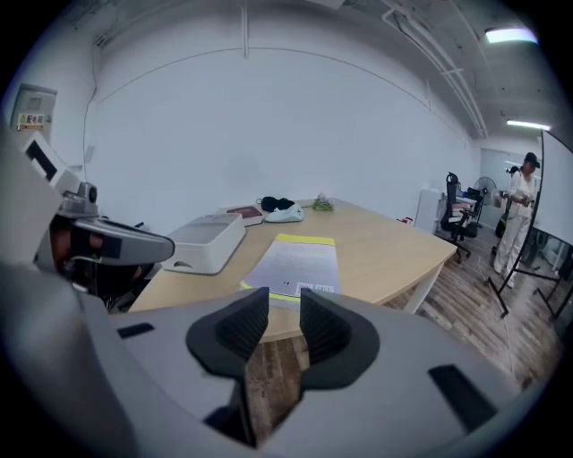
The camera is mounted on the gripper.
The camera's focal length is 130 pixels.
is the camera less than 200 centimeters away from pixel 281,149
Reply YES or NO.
YES
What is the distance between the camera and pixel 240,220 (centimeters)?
That's 47.9 centimeters.
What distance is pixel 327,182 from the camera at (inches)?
Pixel 327,182 sits about 45.6 inches away.
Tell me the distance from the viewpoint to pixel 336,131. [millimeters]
Its depth is about 1014 millimeters.
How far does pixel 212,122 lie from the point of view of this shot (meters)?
0.797 meters, roughly.
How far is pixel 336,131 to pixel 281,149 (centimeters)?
~52.6 centimeters
